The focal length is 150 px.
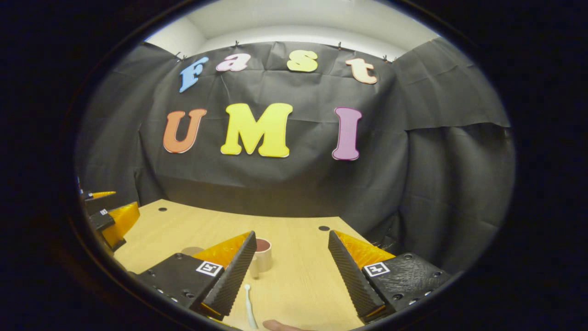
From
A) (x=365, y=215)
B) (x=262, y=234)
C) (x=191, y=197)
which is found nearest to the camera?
(x=262, y=234)

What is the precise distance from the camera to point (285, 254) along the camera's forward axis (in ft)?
1.334

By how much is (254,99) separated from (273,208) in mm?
665

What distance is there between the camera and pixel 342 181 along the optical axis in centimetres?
73.1

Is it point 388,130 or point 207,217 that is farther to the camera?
point 388,130

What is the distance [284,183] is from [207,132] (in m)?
0.506

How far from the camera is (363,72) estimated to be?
2.324 feet

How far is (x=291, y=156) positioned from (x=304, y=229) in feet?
1.279

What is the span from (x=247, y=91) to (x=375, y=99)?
2.469ft

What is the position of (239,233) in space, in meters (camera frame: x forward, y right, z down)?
(0.501, -0.223, 0.287)

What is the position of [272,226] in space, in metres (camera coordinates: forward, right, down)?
(0.604, -0.102, 0.287)

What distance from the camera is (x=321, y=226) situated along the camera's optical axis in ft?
2.095

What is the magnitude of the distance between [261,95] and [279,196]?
61.7 centimetres

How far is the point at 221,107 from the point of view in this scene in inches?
26.42

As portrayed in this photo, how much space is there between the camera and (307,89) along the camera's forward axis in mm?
714

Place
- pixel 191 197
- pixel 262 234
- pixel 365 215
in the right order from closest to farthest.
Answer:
1. pixel 262 234
2. pixel 191 197
3. pixel 365 215

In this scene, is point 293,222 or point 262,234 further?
point 293,222

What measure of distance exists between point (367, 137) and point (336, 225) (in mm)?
543

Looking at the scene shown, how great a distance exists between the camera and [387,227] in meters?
0.734

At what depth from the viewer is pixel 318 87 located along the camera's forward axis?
718 mm

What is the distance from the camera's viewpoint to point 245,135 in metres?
0.693

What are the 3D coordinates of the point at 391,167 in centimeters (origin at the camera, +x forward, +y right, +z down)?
(70.5, 54.2, -1.2)

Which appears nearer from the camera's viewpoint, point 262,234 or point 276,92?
point 262,234
